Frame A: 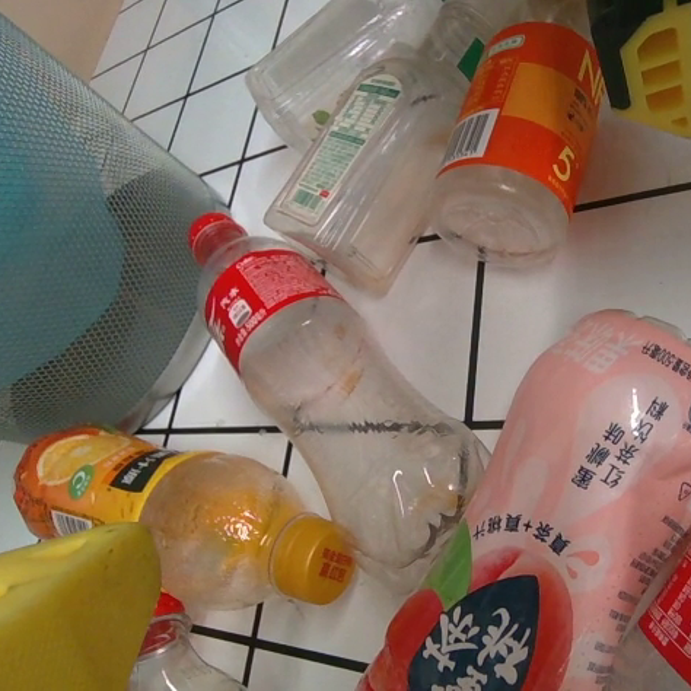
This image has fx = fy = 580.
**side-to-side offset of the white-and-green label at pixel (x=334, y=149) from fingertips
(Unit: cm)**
left: 4.9

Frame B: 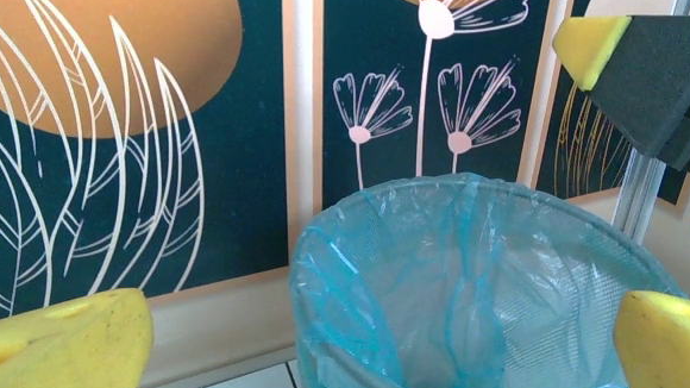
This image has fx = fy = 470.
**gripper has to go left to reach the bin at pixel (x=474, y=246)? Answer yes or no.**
No

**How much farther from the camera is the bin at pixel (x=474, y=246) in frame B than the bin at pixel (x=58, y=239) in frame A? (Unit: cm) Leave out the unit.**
18.5

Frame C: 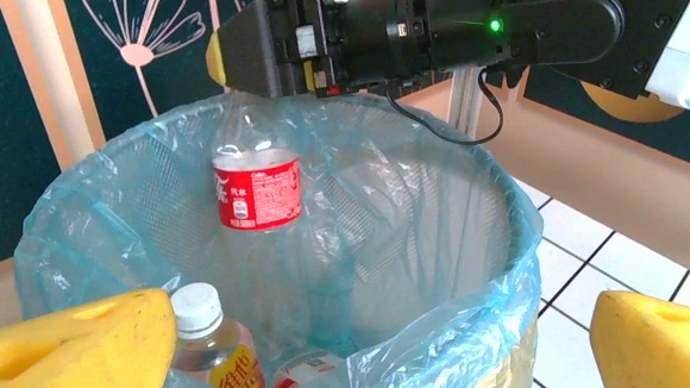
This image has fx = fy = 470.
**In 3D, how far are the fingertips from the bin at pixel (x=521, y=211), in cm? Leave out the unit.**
18.1

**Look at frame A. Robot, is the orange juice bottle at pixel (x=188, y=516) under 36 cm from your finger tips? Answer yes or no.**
Yes

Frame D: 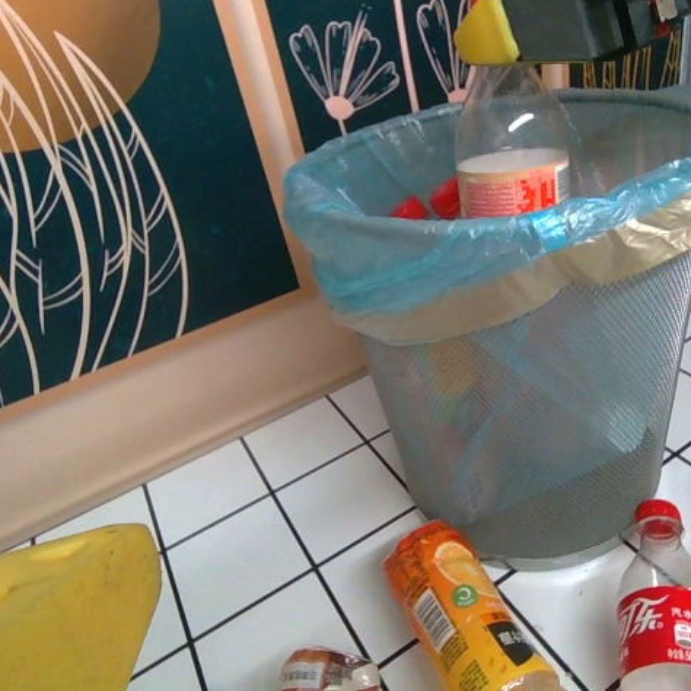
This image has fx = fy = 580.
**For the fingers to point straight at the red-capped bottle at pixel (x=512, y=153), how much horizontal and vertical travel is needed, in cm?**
right: 3.7, up: 2.9

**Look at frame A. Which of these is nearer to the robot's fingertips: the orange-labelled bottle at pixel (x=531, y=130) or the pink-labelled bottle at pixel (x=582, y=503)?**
pink-labelled bottle

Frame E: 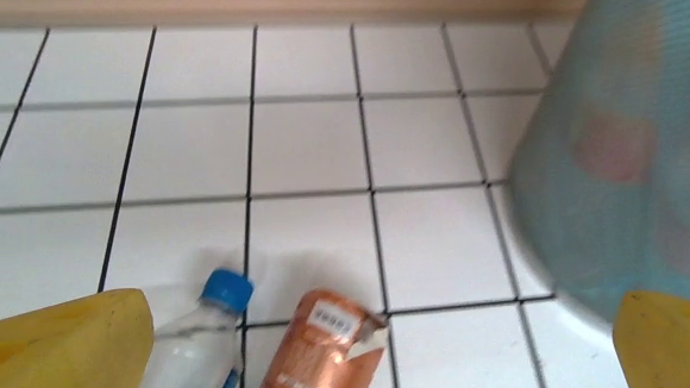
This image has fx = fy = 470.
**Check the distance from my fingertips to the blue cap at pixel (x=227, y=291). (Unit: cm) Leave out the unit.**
23.3

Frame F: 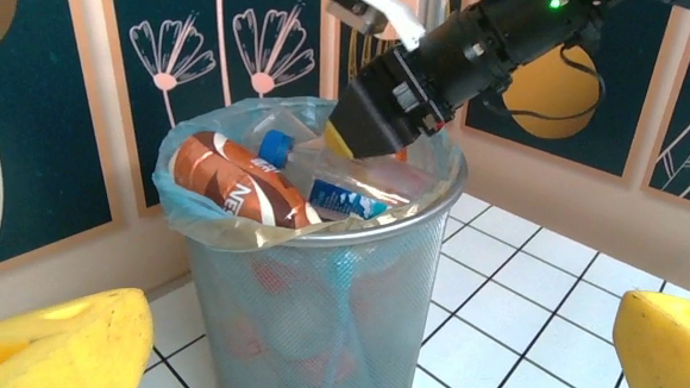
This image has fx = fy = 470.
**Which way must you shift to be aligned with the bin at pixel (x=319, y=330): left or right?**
left

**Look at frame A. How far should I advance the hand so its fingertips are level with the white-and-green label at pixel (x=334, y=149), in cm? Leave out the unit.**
21.4

